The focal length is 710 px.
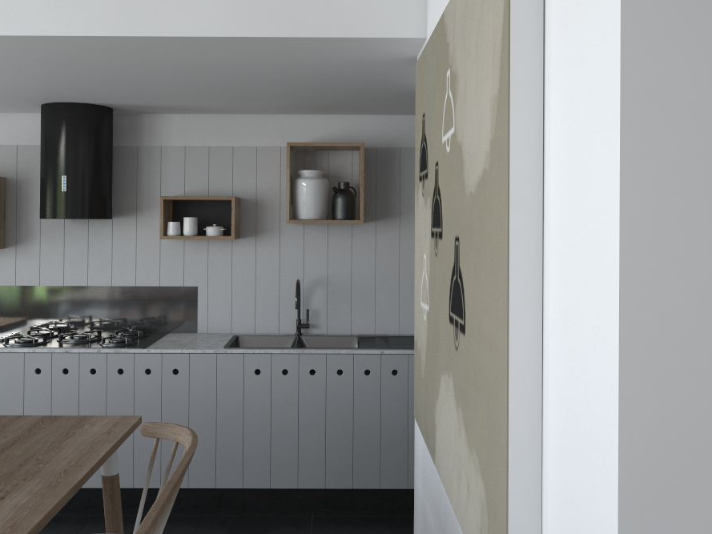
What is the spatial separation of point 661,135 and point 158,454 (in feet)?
12.0

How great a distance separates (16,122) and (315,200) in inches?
78.9

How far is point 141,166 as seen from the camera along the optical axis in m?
4.44

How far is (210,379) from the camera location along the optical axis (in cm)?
397

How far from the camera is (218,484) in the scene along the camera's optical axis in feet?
13.2

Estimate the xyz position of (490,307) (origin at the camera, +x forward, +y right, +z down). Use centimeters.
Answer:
(129, 24, 7)

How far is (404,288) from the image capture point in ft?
14.9

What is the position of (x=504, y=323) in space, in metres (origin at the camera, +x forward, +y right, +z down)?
(1.19, 0.25, 0.09)

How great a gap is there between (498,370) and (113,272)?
12.2ft

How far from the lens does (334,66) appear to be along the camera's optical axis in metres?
3.05

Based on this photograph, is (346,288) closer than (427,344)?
No

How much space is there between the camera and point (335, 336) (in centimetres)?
445

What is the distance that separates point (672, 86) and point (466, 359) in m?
0.80

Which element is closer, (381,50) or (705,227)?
(705,227)

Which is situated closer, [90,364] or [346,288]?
[90,364]

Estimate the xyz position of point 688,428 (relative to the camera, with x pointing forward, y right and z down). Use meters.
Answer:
(0.88, 0.40, 0.19)

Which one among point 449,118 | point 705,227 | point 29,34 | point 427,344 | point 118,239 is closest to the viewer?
point 705,227

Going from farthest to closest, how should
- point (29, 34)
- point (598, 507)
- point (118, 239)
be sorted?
point (118, 239) > point (29, 34) > point (598, 507)

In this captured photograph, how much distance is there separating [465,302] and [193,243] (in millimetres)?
3225

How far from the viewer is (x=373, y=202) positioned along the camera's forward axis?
451cm

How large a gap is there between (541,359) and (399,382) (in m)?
2.87

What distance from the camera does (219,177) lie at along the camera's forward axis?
4461 millimetres

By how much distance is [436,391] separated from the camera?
1.95m
